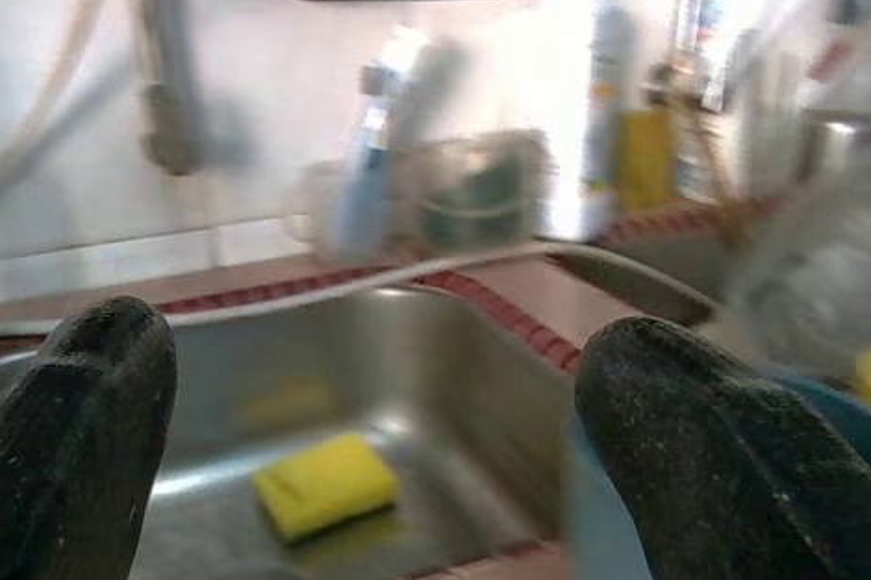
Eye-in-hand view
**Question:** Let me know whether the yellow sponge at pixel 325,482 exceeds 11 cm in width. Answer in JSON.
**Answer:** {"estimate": false}

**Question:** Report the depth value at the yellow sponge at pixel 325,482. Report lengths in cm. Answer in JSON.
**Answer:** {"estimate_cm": 56}

